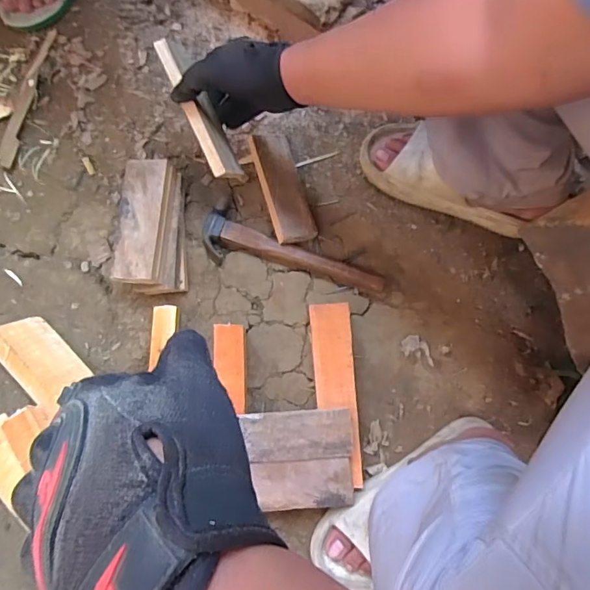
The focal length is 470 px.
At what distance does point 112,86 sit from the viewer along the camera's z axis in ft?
2.56

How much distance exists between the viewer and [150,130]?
762 mm

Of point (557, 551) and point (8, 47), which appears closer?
point (557, 551)

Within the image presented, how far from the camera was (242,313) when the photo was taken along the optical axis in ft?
2.28

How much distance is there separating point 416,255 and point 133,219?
415 millimetres

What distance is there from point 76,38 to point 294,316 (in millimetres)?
599

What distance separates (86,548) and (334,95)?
43.8cm

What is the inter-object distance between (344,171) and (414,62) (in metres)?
0.37

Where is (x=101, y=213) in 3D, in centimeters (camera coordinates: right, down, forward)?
(-29.9, -12.6, 73.0)

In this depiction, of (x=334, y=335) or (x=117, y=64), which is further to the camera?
(x=117, y=64)

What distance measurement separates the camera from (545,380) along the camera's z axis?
67.3 centimetres

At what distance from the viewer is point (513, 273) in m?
0.71

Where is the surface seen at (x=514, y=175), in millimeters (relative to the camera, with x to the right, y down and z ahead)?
(276, -151, 594)

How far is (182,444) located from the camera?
0.511 ft

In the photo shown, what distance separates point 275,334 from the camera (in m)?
0.69

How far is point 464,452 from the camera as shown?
0.52 metres

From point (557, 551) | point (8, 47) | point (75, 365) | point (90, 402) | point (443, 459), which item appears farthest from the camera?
point (8, 47)

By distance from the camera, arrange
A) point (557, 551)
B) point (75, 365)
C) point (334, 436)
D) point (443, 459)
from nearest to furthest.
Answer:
point (557, 551) → point (443, 459) → point (334, 436) → point (75, 365)

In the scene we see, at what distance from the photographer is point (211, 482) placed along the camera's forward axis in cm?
14.6

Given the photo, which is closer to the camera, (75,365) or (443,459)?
(443,459)

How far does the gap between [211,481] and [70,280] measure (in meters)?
0.65

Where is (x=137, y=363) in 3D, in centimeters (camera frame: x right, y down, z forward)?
(-22.8, 9.9, 68.2)

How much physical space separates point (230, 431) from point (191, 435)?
0.02m
